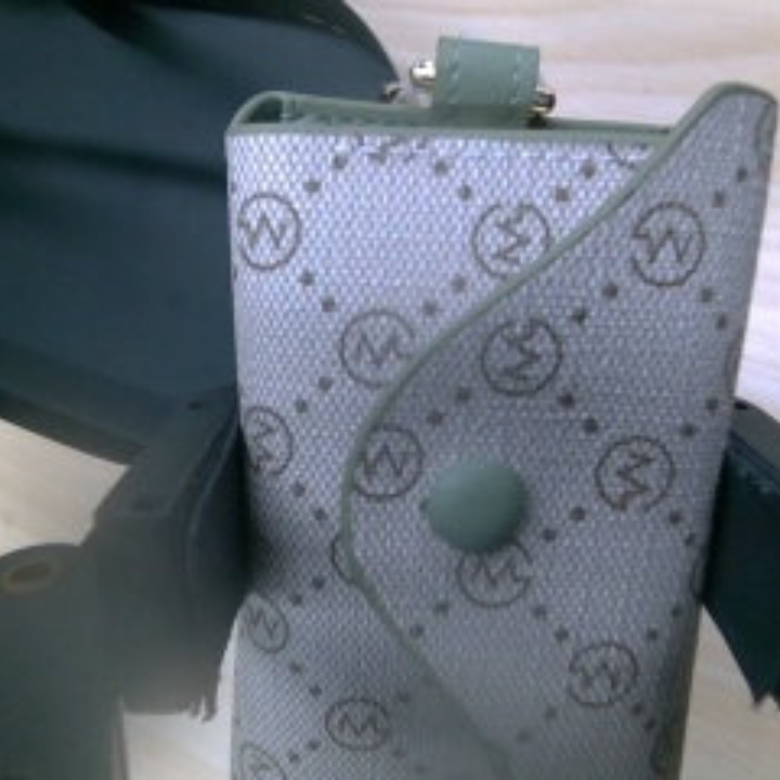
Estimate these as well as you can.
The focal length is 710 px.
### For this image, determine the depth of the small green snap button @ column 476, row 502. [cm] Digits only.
7.6

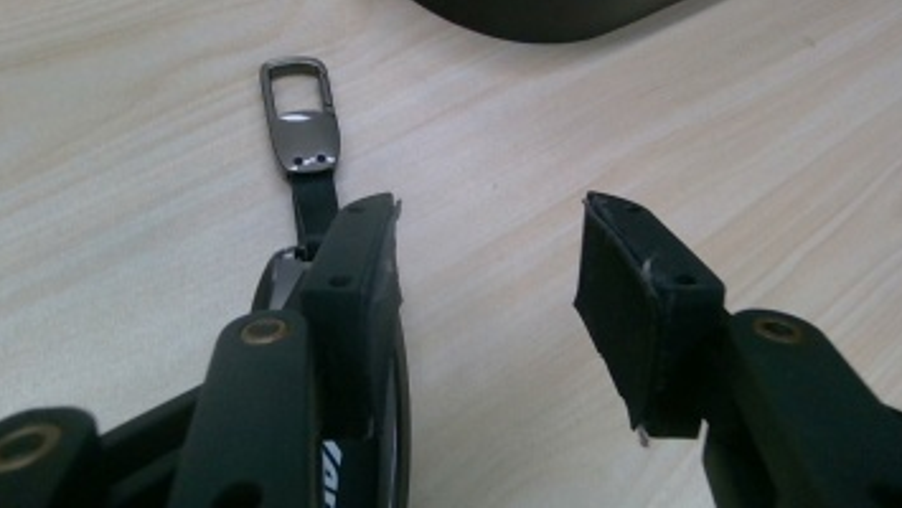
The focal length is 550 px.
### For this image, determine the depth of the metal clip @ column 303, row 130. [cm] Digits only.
16.6

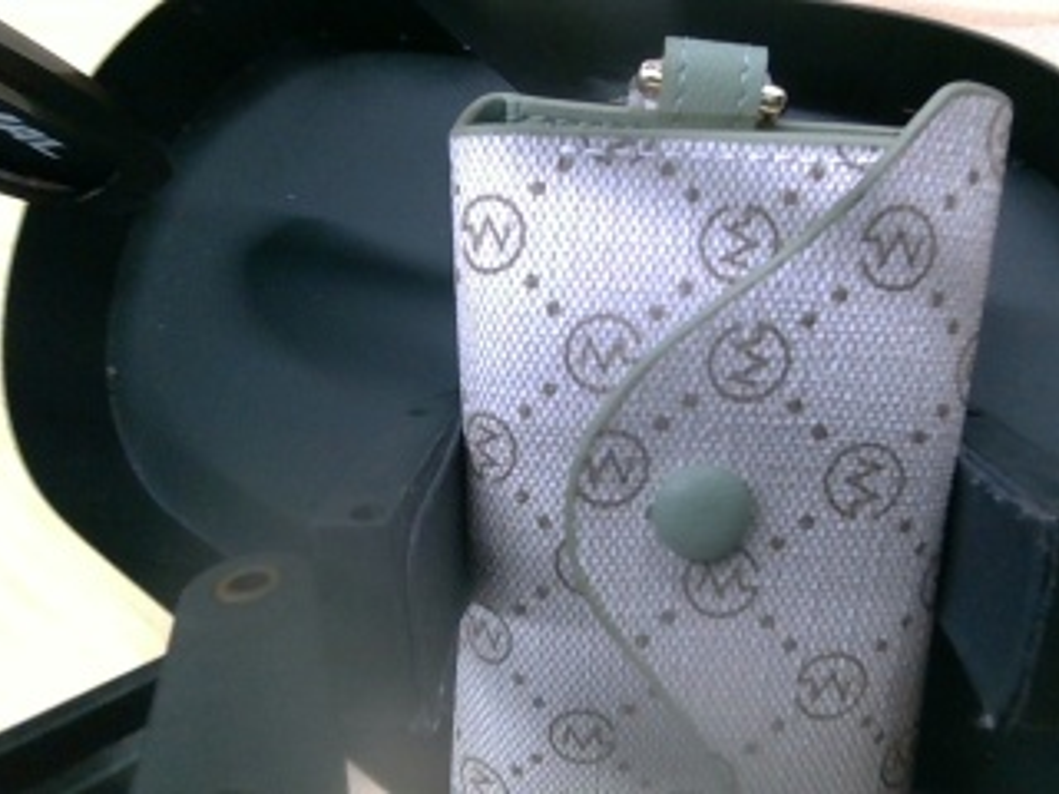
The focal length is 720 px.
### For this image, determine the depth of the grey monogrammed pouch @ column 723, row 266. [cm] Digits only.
7.3

